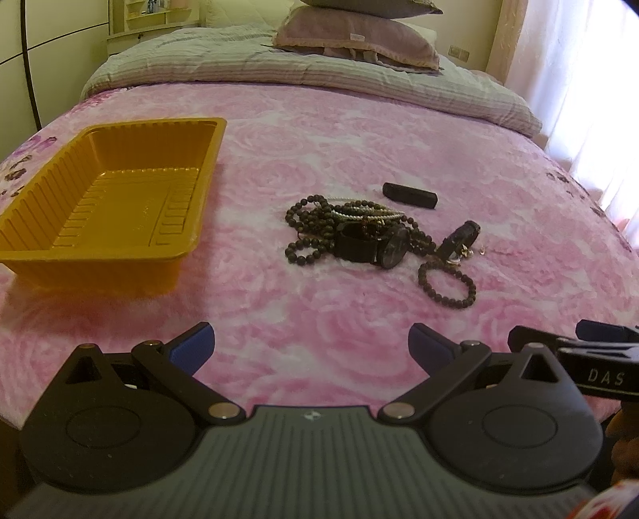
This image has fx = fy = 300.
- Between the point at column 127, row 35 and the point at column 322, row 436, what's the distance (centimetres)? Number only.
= 216.1
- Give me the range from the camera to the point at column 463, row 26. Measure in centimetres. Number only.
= 148.1
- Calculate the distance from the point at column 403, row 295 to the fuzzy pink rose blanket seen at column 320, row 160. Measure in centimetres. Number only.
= 25.2
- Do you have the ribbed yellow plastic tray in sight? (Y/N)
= Y
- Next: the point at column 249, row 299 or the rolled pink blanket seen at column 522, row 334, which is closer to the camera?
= not found
